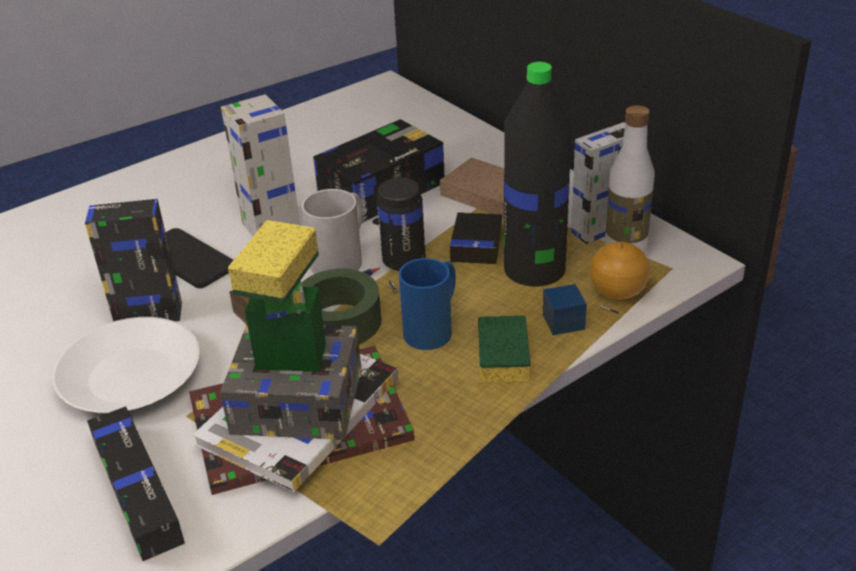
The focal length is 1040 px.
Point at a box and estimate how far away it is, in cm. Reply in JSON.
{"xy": [134, 260], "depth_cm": 135.4}
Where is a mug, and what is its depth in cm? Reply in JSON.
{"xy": [426, 302], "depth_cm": 130.3}
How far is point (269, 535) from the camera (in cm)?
111.7
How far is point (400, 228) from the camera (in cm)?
144.0
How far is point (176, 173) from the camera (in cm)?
174.4
